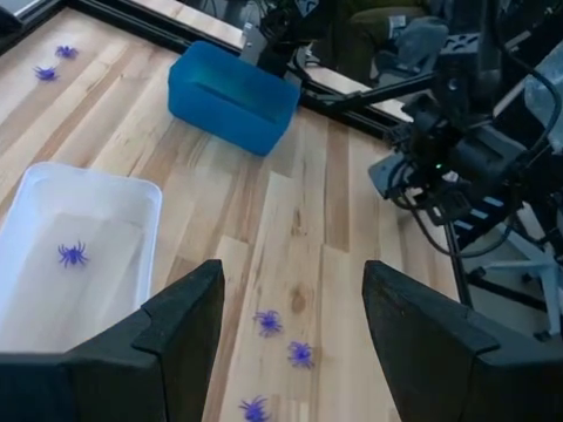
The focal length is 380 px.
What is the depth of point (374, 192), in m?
0.634
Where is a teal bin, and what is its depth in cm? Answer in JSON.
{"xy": [262, 100], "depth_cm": 63.0}
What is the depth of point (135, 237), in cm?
42.4
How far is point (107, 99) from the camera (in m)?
0.541
